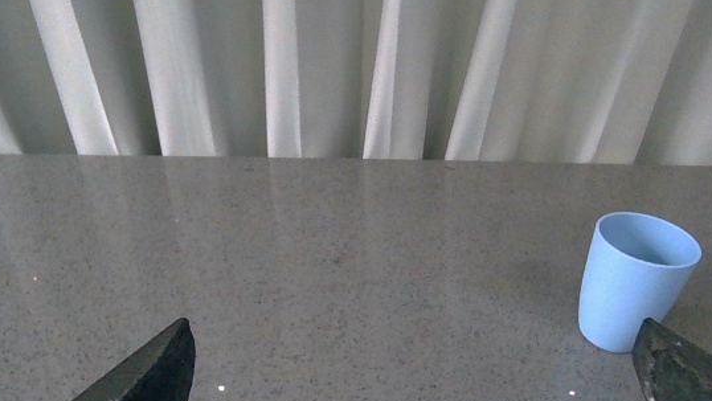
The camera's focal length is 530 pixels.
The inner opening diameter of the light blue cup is 7.0 centimeters.
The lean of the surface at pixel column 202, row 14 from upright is 1°.
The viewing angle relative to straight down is 61°.
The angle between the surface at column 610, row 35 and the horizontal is 86°.
